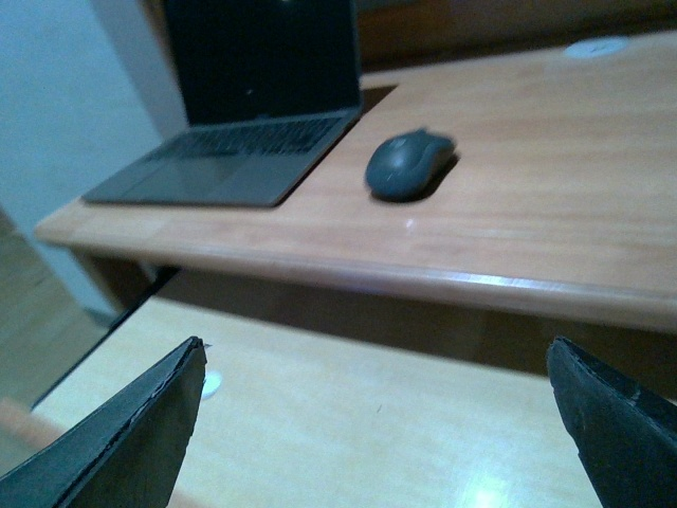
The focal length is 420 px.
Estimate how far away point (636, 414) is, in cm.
7.4
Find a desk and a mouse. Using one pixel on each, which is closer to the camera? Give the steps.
Desk: at (550, 212), depth ≈ 26.5 cm
Mouse: at (407, 163), depth ≈ 30.4 cm
Comparison: 26.5 < 30.4
Closer to the camera: desk
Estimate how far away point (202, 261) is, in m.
0.33
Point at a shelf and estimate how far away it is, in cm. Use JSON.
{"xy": [349, 414], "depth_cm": 27.6}
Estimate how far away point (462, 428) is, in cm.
24.8
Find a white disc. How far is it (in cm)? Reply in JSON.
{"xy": [595, 48], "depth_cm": 46.7}
